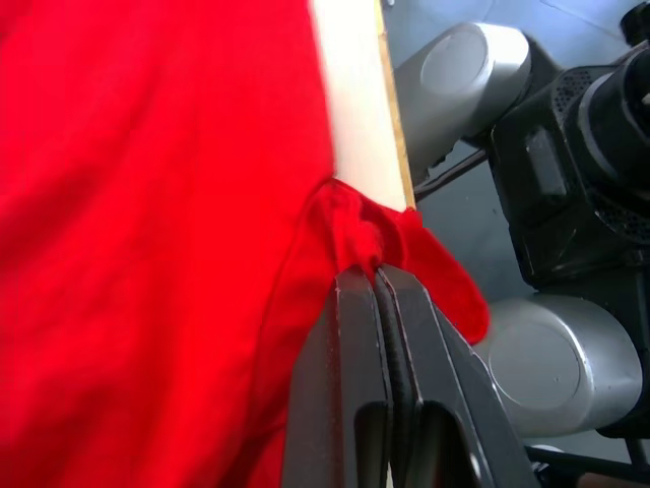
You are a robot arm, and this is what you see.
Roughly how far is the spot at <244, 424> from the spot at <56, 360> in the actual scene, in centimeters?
I'd say 5.0 centimeters.
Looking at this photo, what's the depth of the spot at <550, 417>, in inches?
It's about 10.2 inches away.
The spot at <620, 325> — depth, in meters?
The depth is 0.272 meters.
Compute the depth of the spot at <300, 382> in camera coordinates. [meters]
Looks like 0.063 meters.
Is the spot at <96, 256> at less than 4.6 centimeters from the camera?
No.
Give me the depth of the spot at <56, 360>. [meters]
Roughly 0.099 meters.
